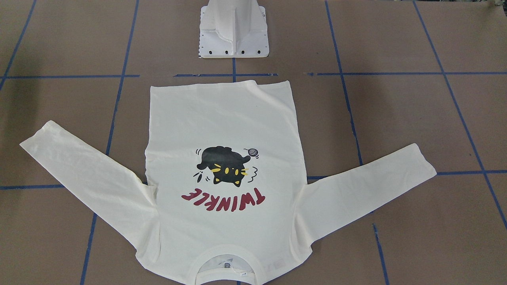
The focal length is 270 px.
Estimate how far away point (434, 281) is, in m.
0.74
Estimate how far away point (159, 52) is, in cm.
102.4
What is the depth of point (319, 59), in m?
1.06
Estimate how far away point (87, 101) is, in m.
0.93
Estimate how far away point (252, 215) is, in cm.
78.9
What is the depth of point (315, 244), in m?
0.76
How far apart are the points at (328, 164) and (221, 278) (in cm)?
46.1
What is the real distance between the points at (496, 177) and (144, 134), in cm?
114.4
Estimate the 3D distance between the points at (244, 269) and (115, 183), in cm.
45.2
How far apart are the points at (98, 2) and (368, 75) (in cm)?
112.2
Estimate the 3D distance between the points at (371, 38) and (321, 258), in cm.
87.5
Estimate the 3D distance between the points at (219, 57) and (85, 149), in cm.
54.8
